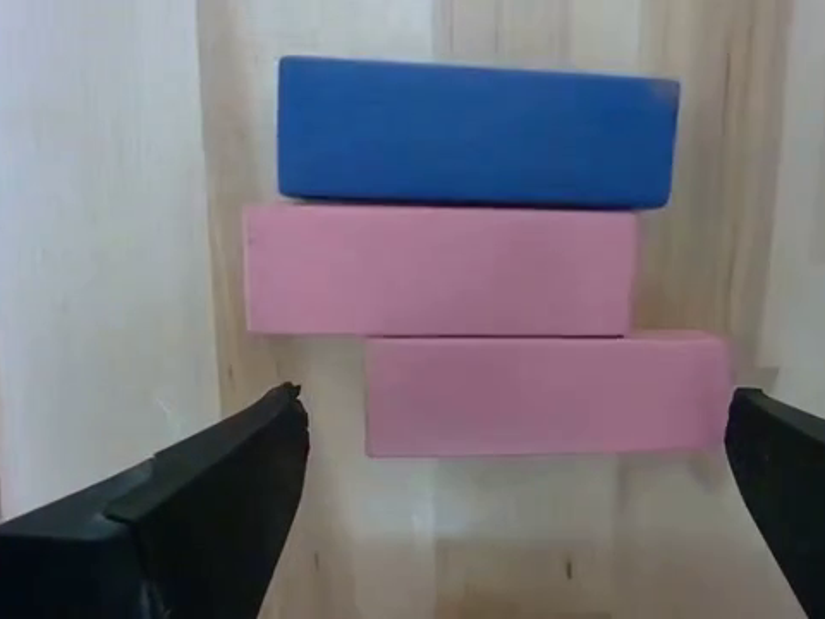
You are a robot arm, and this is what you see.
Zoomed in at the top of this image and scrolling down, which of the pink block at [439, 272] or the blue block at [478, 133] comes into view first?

the blue block

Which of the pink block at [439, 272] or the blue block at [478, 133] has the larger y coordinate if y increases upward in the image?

the blue block

